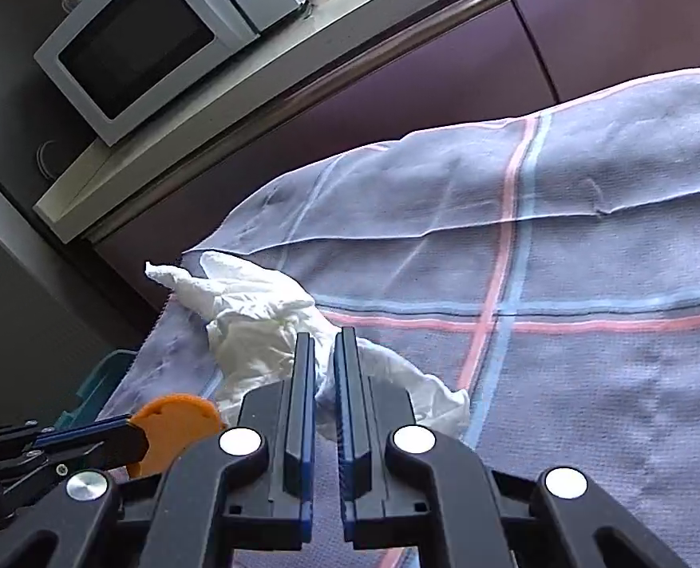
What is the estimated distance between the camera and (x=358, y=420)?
88 mm

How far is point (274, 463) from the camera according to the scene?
0.08 m

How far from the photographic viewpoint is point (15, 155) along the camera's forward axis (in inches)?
26.63

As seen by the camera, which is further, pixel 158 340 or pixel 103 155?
pixel 103 155

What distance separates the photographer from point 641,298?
0.18 metres

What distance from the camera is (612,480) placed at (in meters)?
0.14

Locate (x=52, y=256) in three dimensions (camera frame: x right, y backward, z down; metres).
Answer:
(-0.490, -0.702, -0.034)

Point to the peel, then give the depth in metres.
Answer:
(177,425), 0.188 metres

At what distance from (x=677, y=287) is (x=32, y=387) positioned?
1085mm

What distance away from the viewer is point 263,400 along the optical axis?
97 millimetres

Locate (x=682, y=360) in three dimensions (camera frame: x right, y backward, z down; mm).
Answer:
(123, -150, 32)

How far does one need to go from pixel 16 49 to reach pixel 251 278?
3.172 feet

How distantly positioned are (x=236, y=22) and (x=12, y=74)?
0.47m

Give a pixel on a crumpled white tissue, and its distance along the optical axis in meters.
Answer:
(259,321), 0.134 meters

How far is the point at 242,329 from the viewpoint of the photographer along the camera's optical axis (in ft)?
0.44

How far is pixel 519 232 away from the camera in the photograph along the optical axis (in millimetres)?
238

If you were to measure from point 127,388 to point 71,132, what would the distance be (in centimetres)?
70.6

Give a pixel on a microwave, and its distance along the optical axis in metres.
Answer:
(156, 25), 0.669 metres

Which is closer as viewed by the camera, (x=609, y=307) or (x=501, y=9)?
(x=609, y=307)

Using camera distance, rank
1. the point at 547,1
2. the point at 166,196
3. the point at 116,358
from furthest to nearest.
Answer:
the point at 166,196
the point at 116,358
the point at 547,1
